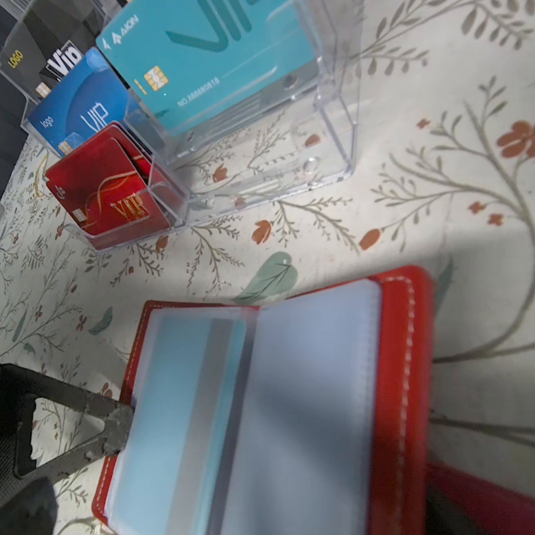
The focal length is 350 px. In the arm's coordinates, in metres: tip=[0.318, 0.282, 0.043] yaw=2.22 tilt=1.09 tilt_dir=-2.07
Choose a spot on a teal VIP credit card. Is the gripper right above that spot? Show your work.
Teal VIP credit card: pixel (195, 48)
Going straight down, the gripper lands at: (259, 498)
Offset right in the image ≈ 0.001 m
Offset up in the image ≈ 0.160 m
Image right, in the arm's axes = (cos(yaw), sin(yaw)) = (cos(2.22), sin(2.22)) = (-0.605, 0.797)
Image up, in the arm's axes = (-sin(yaw), cos(yaw)) = (-0.797, -0.605)
Move = offset right × image right + offset up × image up = 0.001 × (-0.605, 0.797) + 0.160 × (-0.797, -0.605) = (-0.128, -0.096) m
Target = tip + move = (0.318, 0.282) + (-0.128, -0.096) = (0.190, 0.186) m
Distance to move = √((-0.128)² + (-0.096)²) = 0.160 m
Lined up (within 0.02 m)? 0.160 ≥ 0.02, so no
